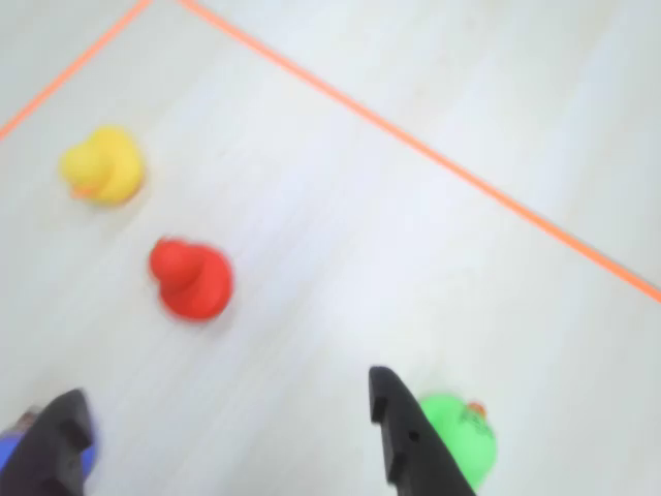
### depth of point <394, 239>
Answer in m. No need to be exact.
Roughly 0.30 meters.

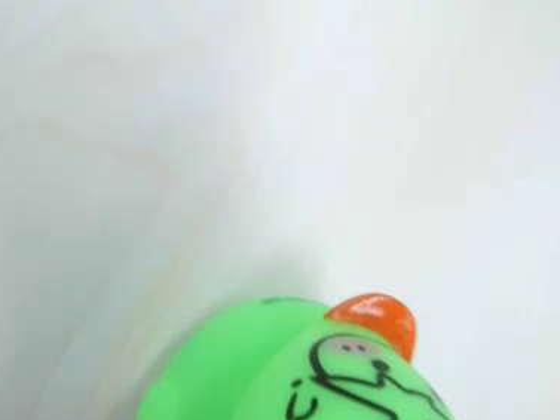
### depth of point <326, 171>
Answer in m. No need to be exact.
Roughly 0.14 meters.

